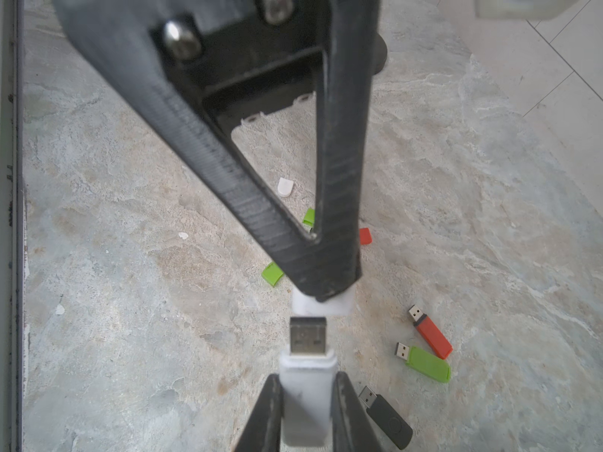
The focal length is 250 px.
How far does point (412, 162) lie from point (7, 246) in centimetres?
44.9

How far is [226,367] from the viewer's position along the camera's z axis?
0.217 m

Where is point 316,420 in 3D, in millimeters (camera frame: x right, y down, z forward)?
(5, 61, 82)

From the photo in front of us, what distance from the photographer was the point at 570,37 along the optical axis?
1.199 ft

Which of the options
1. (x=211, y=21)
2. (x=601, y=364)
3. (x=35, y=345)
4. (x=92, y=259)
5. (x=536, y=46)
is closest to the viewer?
(x=211, y=21)

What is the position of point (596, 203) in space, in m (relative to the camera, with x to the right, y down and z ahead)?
(0.445, -0.032, 0.377)

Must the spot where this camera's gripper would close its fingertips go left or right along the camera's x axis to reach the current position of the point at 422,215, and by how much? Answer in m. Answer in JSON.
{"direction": "right", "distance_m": 0.155}

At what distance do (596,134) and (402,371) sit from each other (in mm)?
426

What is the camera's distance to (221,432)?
0.196m

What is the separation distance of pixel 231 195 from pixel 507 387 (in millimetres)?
339

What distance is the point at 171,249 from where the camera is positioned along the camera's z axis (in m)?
0.254

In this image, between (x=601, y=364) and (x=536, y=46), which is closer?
(x=601, y=364)

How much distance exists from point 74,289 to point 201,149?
0.818 ft

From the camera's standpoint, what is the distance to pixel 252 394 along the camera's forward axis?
211 mm

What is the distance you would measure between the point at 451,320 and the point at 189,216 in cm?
30.4

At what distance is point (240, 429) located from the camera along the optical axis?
0.199 metres

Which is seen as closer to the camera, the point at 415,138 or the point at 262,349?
the point at 262,349

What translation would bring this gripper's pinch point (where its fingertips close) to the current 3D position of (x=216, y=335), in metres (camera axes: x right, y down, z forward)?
(-0.079, 0.038, 0.134)

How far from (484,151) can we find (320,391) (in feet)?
1.481

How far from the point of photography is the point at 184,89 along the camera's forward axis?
6.1 centimetres

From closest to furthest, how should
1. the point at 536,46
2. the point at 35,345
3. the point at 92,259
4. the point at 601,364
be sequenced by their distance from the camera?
1. the point at 35,345
2. the point at 92,259
3. the point at 601,364
4. the point at 536,46

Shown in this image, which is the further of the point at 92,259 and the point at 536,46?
the point at 536,46

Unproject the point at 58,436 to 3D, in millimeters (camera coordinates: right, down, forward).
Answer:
(-177, 143, 180)

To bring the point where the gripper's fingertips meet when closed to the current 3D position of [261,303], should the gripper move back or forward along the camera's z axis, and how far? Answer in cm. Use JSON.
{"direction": "forward", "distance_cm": 15.3}

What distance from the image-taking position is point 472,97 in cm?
44.8

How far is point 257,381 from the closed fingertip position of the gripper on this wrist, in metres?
0.148

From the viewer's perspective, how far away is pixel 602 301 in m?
0.316
